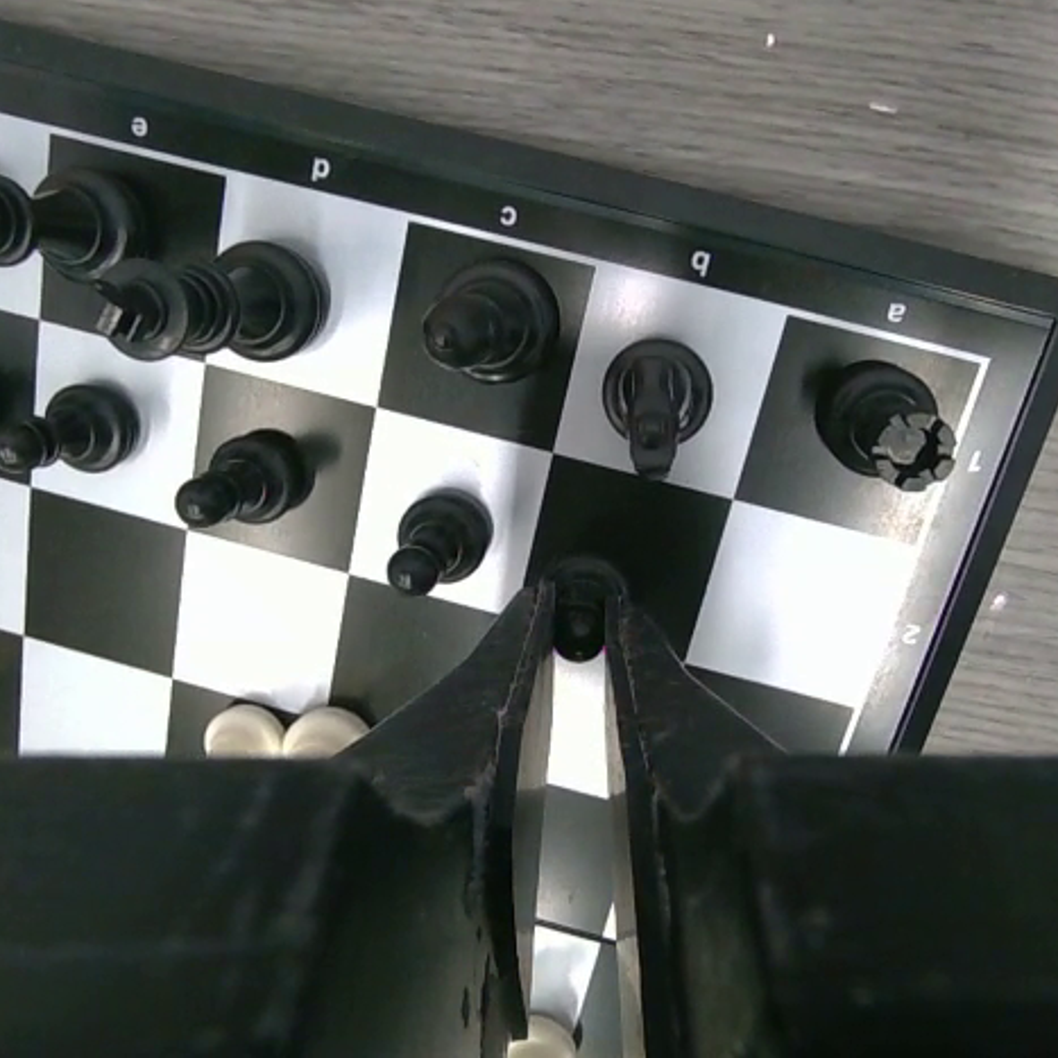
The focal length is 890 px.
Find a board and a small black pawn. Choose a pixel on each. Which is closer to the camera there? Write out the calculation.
Board: at (94, 628), depth ≈ 17.1 cm
Small black pawn: at (87, 429), depth ≈ 15.0 cm
Compare the depths: 15.0 < 17.1
Answer: small black pawn
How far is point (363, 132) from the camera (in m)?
0.14
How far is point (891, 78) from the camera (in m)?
0.14
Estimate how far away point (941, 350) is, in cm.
13.9
